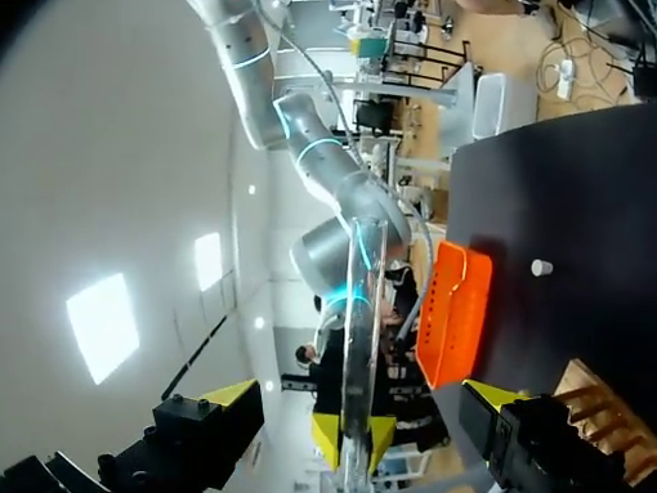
Guess how far pixel (245, 175) is from the lens. (in meters) Answer in a sentence.
I'd say 4.13 m.

In this picture, how far from the camera is pixel (528, 95)? (in meters) Tell me briefly.
1.03 m, roughly.

What is the distance between the camera and pixel (466, 131)? (in meters) Tell me briefly.
Somewhere near 1.83 m.

Any idea how far pixel (125, 276) is from pixel (245, 175)? (in meters) Tell me briefly.
About 2.79 m apart.

Would you say pixel (309, 75) is behind the tube @ (363, 337), depth-wise, from the camera's view?
Yes.

The tube @ (363, 337) to pixel (466, 131), how far? (in meters) Tell me briefly.
roughly 2.21 m

So is pixel (488, 89) further from the camera than 3 m, would you say?
No.

How far does the camera sit from pixel (125, 276)? (in meters) Answer in a sentence.
It's about 1.67 m away.

